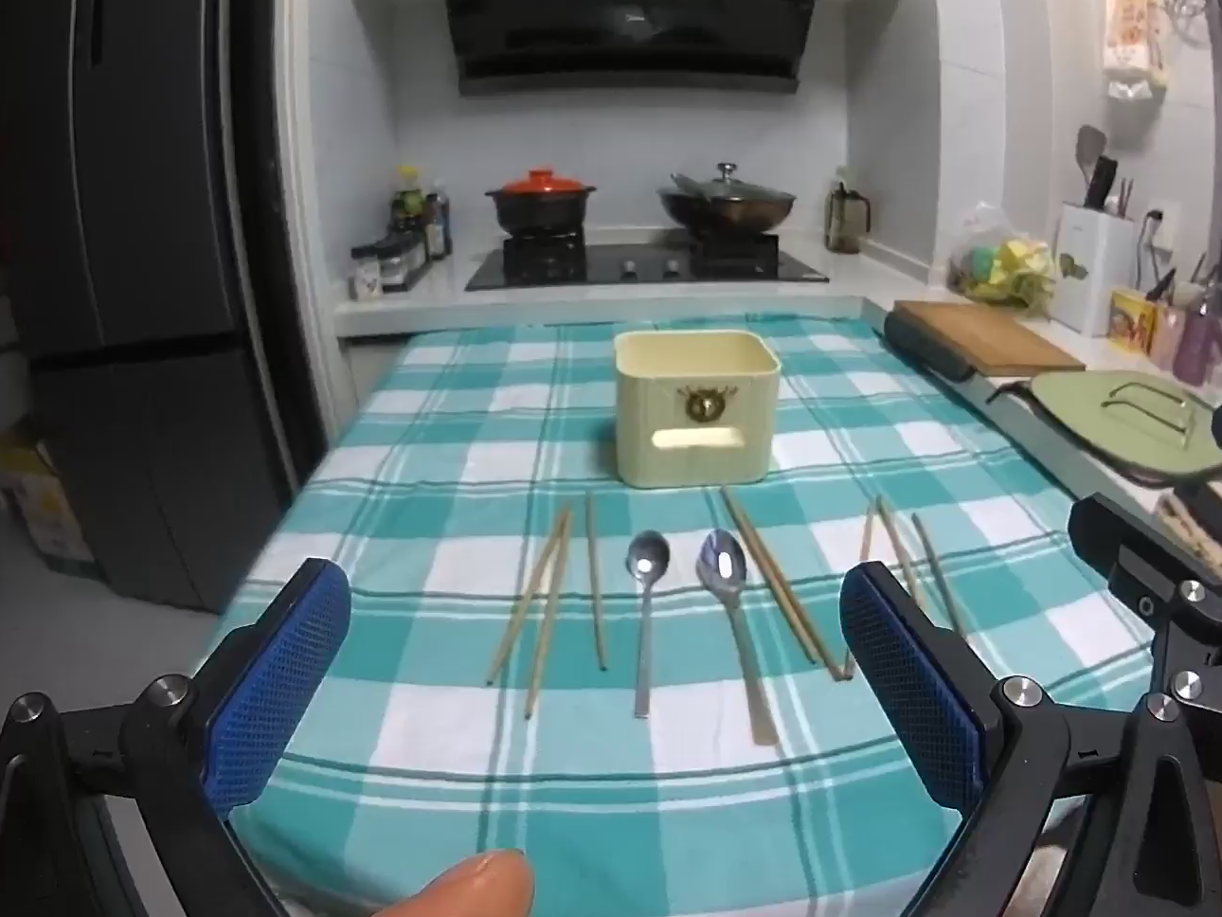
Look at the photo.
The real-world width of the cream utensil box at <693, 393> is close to 6.1 inches.
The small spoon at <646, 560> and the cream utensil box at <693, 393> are 6.5 inches apart.
